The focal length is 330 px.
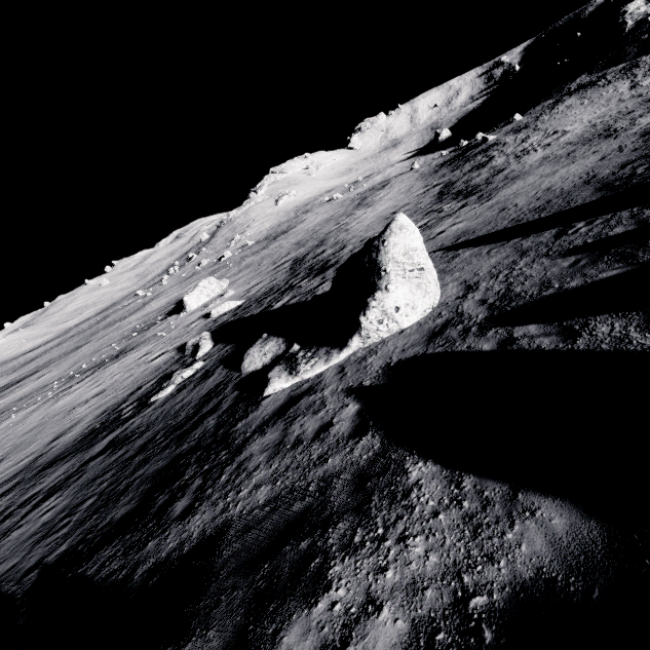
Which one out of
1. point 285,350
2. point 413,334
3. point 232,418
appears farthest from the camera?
point 285,350

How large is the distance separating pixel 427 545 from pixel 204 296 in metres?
36.9

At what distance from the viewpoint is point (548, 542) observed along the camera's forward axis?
10.8 feet

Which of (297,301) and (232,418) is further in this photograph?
(297,301)

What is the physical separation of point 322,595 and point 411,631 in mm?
1060

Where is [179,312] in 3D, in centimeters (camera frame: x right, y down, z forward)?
(-1710, -149, 3847)

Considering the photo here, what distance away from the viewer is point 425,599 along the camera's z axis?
3.31 m

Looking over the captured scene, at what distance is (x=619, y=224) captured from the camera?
862cm

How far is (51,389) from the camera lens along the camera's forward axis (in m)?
30.1

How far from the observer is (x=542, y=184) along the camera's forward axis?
56.5 feet

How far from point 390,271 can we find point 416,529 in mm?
7018

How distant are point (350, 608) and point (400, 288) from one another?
24.3 ft

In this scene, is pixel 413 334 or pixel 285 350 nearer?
pixel 413 334

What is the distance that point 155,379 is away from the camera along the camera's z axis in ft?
63.8

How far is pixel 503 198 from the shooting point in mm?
18446

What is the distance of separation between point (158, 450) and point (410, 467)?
9023mm

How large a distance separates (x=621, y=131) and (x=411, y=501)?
89.2 feet

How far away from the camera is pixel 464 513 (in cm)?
397

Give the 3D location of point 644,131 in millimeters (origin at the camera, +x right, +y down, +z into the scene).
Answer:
(16847, -10208, 17383)

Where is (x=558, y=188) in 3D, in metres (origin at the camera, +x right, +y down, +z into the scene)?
(10.62, -6.24, 15.01)

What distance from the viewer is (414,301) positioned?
936 cm

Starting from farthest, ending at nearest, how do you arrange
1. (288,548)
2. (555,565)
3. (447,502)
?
(288,548), (447,502), (555,565)

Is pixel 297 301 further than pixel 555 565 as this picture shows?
Yes
